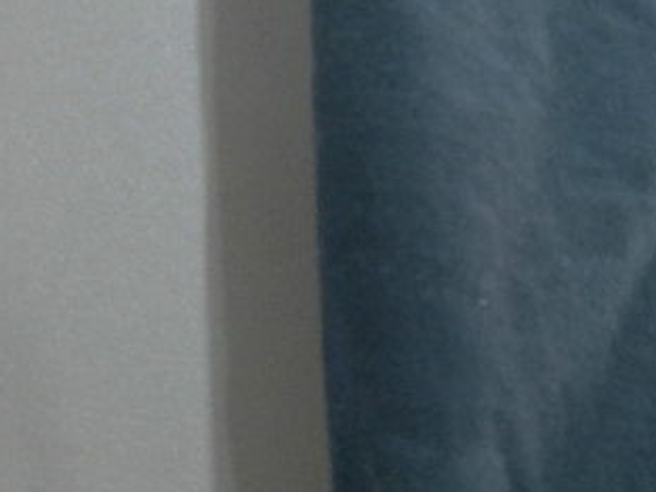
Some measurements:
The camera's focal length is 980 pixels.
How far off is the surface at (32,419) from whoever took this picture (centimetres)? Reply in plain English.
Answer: From the look of it, the surface at (32,419) is 15.1 cm from the camera.
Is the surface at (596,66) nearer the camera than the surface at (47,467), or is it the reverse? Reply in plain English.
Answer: Looking at the surface at (596,66) and the surface at (47,467), what sits nearer the lens is the surface at (47,467).
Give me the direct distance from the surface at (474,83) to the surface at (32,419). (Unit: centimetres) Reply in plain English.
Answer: The actual distance between the surface at (474,83) and the surface at (32,419) is close to 9.6 cm.
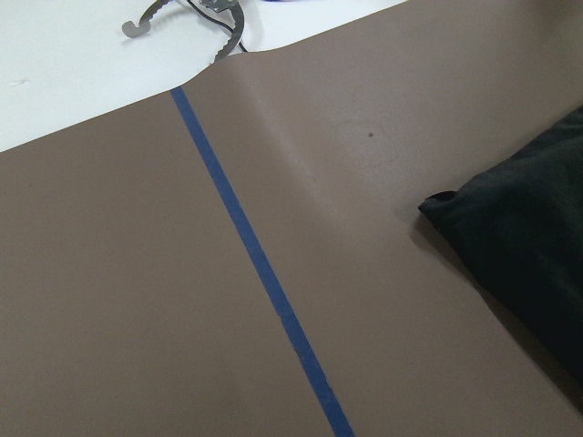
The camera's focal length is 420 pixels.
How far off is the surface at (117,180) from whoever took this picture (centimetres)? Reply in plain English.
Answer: From the look of it, the surface at (117,180) is 31.8 cm from the camera.
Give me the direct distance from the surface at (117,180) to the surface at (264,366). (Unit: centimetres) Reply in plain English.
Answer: The actual distance between the surface at (117,180) and the surface at (264,366) is close to 17.5 cm.
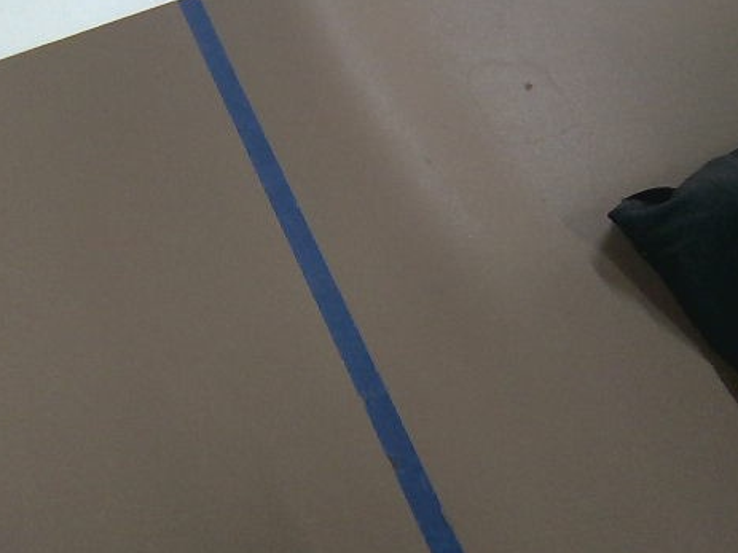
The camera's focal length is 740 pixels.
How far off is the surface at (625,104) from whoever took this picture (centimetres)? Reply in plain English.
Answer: From the look of it, the surface at (625,104) is 32.0 cm from the camera.
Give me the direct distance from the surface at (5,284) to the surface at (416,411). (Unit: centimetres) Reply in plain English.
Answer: The actual distance between the surface at (5,284) and the surface at (416,411) is close to 16.9 cm.
